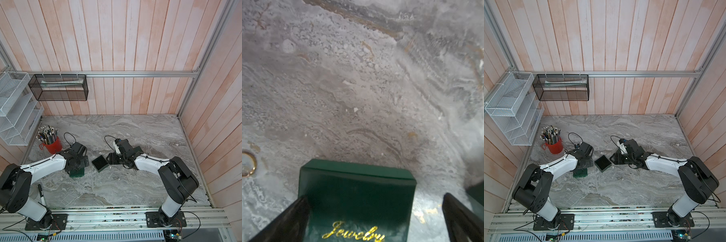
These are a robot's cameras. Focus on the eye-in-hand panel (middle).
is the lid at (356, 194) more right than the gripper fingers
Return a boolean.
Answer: False
